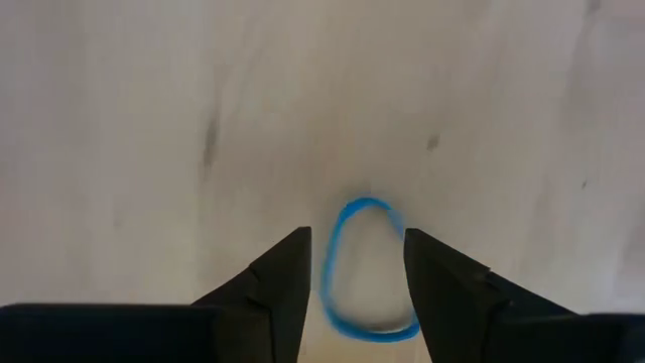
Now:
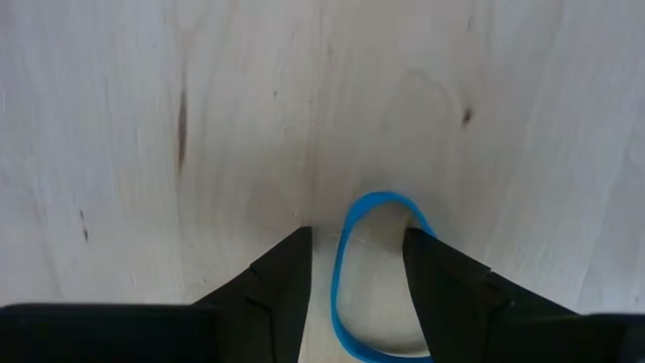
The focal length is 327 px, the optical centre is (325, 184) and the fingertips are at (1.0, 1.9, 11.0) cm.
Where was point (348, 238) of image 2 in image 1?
[338, 235]
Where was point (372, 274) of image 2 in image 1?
[357, 265]
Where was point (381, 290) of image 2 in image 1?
[363, 278]
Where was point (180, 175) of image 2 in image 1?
[205, 175]
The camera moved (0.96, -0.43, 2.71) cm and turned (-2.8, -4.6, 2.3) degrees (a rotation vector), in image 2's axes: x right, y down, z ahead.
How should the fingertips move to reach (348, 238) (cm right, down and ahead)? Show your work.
Same point in image 1: (338, 235)
Lens distortion: small
Corrected for the turn = (338, 235) rotated by (2.8, 4.6, -2.3) degrees = (366, 218)
Parallax in y = 218 − 238 = -20 px
Pixels from centre = 218 − 184 = 34 px
Depth = (focal length × move down − pixels from centre × move ahead) ÷ parallax = (327 × (-0.43) − 34 × 2.71) ÷ (-20) = (-140.61 − 92.14) ÷ (-20) = -232.75 ÷ (-20) = 11.6 cm
Right of the camera = (x − centre x) × depth ÷ focal length = (348 − 325) × 11.6 ÷ 327 = 0.8 cm
Down from the camera = (y − centre y) × depth ÷ focal length = (238 − 184) × 11.6 ÷ 327 = 1.9 cm
From the fingertips = (right, down, depth) − fingertips = (0.8, 1.9, 11.6) − (1.0, 1.9, 11.0) = (-0.2, 0.0, 0.6) cm
Is that point where the fingertips would close? maybe
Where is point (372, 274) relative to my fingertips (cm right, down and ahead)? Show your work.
Same point in image 1: (357, 265)
Lens distortion: small
Corrected for the turn = (357, 265) rotated by (2.8, 4.6, -2.3) degrees = (386, 247)
Parallax in y = 247 − 274 = -27 px
Pixels from centre = 247 − 184 = 63 px
Depth = (focal length × move down − pixels from centre × move ahead) ÷ parallax = (327 × (-0.43) − 63 × 2.71) ÷ (-27) = (-140.61 − 170.73) ÷ (-27) = -311.34 ÷ (-27) = 11.5 cm
Right of the camera = (x − centre x) × depth ÷ focal length = (372 − 325) × 11.5 ÷ 327 = 1.7 cm
Down from the camera = (y − centre y) × depth ÷ focal length = (274 − 184) × 11.5 ÷ 327 = 3.2 cm
From the fingertips = (right, down, depth) − fingertips = (1.7, 3.2, 11.5) − (1.0, 1.9, 11.0) = (0.7, 1.3, 0.5) cm
Is that point where the fingertips would close? maybe
